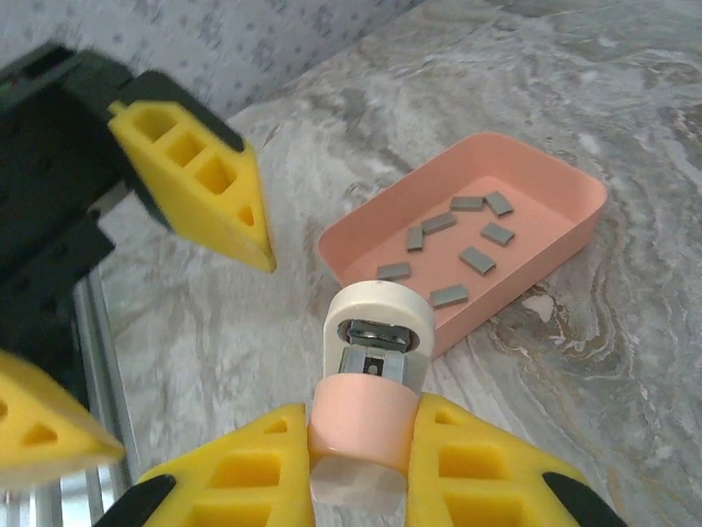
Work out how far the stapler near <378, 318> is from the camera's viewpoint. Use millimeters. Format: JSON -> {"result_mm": 98}
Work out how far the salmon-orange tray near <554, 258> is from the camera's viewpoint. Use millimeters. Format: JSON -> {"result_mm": 287}
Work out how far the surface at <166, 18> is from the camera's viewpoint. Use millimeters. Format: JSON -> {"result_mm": 582}
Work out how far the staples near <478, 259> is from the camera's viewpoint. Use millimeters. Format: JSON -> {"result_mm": 323}
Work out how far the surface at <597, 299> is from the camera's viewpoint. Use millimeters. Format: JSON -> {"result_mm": 282}
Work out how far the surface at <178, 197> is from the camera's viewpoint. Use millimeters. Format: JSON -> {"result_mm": 136}
